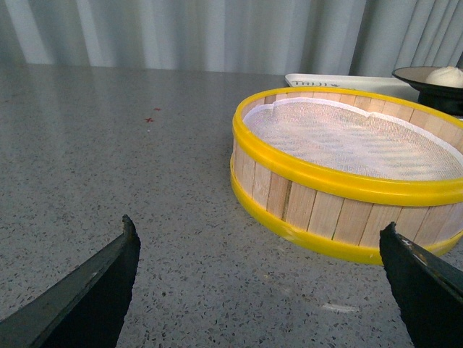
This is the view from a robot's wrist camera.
fingertips to the steamer basket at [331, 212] along approach axis ... 0.08 m
the steamer basket L/R of the jaws ... Right
